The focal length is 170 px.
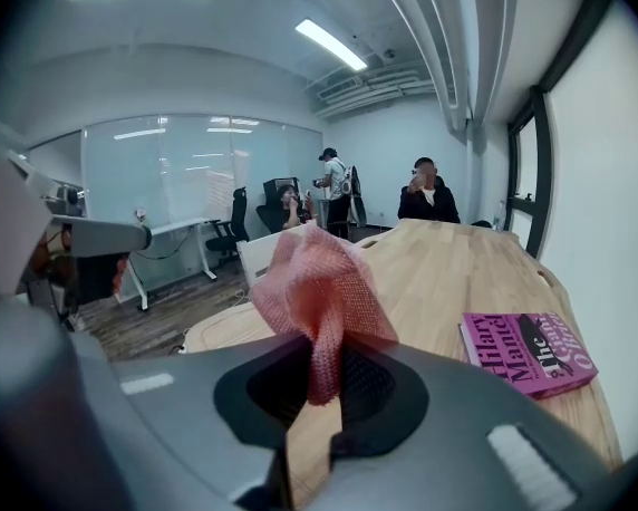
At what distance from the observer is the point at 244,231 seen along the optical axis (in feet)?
8.32

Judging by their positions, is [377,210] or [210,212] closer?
[210,212]

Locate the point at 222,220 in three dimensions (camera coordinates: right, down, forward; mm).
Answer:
(-1607, -569, 2561)

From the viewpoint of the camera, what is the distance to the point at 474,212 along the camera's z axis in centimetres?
194.1

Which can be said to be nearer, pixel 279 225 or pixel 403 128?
pixel 279 225

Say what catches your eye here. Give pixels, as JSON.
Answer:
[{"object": "cloth", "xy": [319, 287]}, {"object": "book", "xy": [529, 353]}]

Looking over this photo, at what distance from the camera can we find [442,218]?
1.23m

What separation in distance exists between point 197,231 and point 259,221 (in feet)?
3.87

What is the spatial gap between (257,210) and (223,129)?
2.02 metres

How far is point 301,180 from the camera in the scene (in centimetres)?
351.7

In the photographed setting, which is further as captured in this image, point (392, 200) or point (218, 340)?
point (392, 200)

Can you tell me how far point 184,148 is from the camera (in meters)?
1.84

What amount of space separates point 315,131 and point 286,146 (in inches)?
38.76

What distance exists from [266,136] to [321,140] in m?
1.56

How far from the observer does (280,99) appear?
8.353 ft

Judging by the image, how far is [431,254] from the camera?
54.2 centimetres

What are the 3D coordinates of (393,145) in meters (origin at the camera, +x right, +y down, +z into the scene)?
(1.451, -2.165, 2.756)

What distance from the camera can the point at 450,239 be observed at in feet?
2.19
